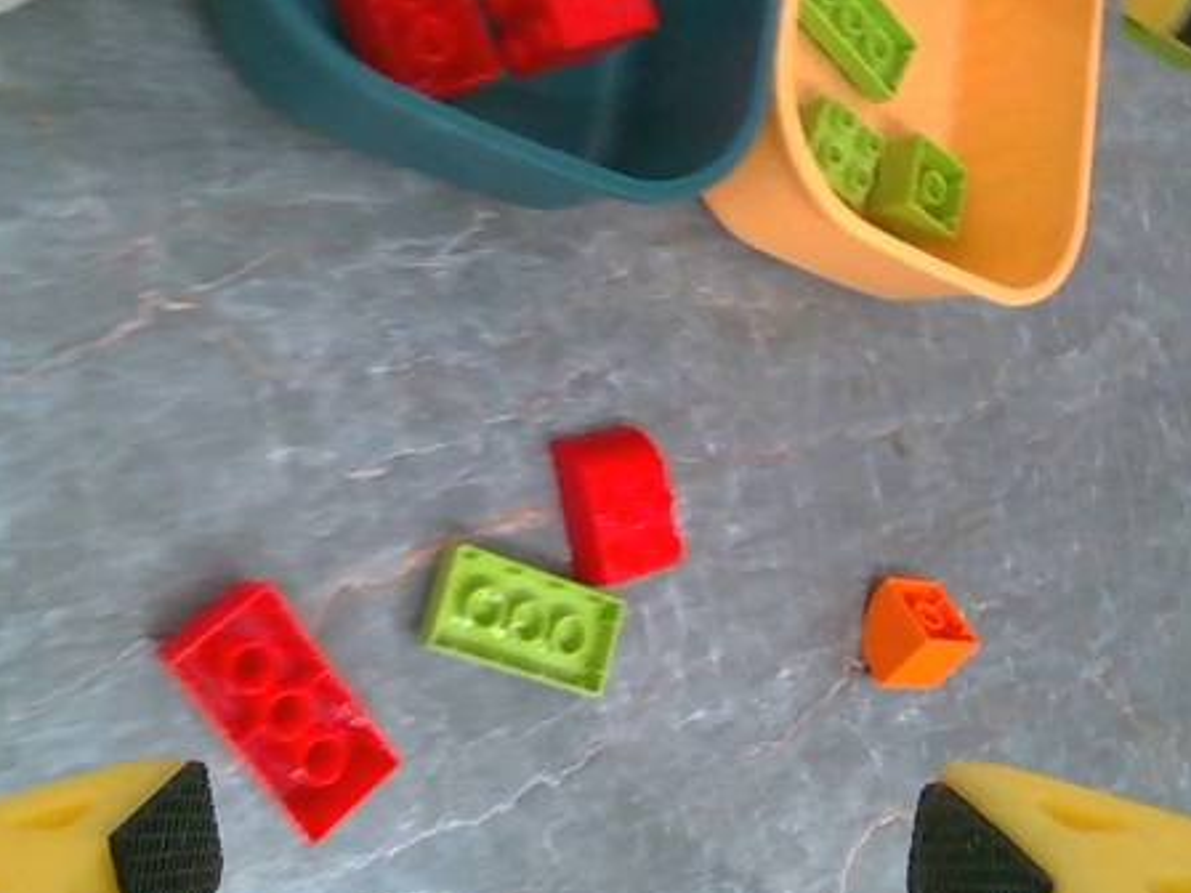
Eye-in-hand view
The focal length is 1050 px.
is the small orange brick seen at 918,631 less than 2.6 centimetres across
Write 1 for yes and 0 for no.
0
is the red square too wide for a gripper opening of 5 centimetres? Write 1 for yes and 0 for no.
0
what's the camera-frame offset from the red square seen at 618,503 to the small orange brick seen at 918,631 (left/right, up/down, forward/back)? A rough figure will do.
right 12 centimetres, down 5 centimetres, forward 6 centimetres
